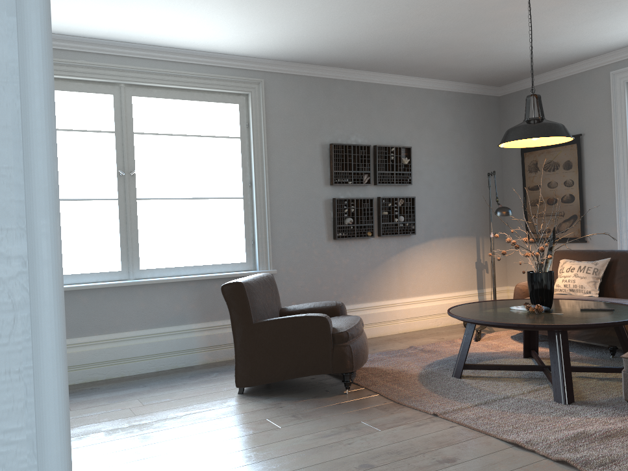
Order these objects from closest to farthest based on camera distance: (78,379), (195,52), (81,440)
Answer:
(81,440), (78,379), (195,52)

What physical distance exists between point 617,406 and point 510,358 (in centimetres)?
130

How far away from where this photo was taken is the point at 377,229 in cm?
605

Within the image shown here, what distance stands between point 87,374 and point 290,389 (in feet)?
5.57

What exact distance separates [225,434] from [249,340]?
2.79ft

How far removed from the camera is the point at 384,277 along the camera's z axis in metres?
6.08

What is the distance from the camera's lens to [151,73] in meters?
4.87

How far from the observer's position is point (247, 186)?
5359mm

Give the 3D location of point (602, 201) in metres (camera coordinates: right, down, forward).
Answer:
(2.94, -0.34, 5.89)

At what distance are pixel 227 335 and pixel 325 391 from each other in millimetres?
1443

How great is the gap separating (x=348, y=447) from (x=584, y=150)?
4535 mm

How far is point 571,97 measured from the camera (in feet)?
20.2

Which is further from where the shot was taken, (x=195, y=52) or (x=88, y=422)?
(x=195, y=52)

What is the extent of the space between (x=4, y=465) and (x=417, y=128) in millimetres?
6398

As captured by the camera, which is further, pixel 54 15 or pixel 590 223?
pixel 590 223

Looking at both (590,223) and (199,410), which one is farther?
(590,223)

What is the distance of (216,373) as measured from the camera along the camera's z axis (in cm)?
467

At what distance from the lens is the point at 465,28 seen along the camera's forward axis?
4.80 metres

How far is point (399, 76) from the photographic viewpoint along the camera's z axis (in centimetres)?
615

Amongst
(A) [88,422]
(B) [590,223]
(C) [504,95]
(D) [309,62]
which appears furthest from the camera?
(C) [504,95]

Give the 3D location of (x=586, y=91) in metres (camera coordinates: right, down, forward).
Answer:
(2.82, -1.49, 6.00)

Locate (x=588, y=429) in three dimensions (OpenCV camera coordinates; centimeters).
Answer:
(140, 99, 295)

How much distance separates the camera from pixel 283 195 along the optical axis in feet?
18.1
